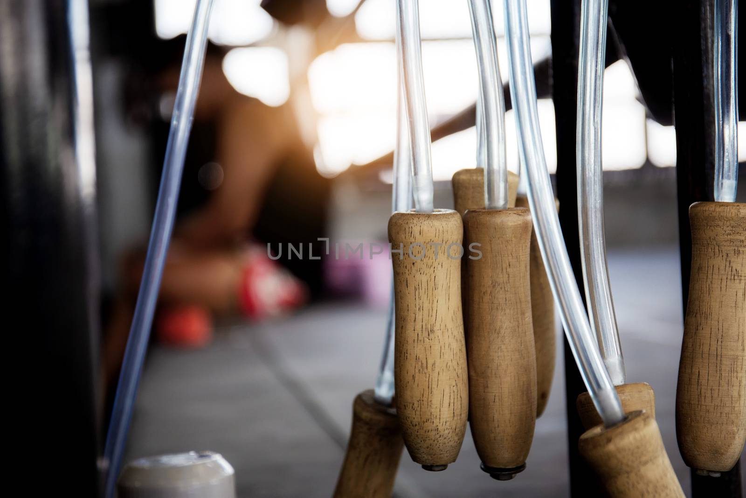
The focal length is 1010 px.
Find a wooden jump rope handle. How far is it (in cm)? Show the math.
Location: (501, 340)
Edge pixels: (497, 210), (503, 479)
Apparent size = √((503 - 497)² + (479 - 210)²) = 269 px
True size ≈ 13.0 cm
Distance from the camera = focal length × true size / apparent size = 1010 × 13.0 / 269 = 48.8 cm
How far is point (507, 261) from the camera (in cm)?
49.1
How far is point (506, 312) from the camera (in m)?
0.491
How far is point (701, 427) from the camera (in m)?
0.490
